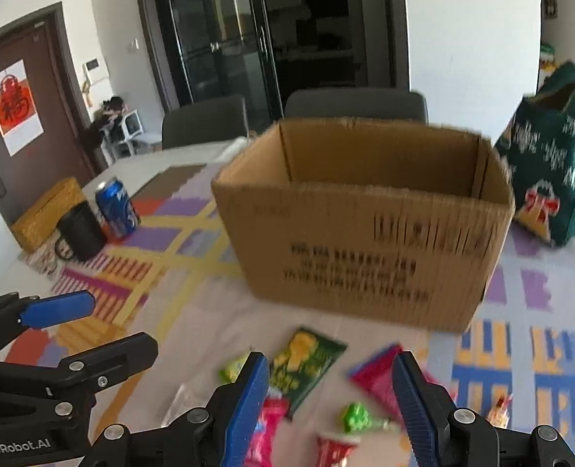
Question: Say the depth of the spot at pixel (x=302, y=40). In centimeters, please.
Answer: Approximately 318.9 centimeters.

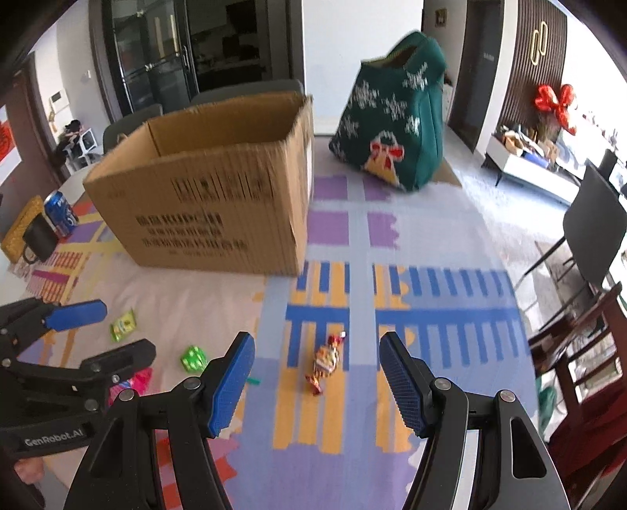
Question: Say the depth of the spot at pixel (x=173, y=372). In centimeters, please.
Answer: Approximately 19.2 centimeters.

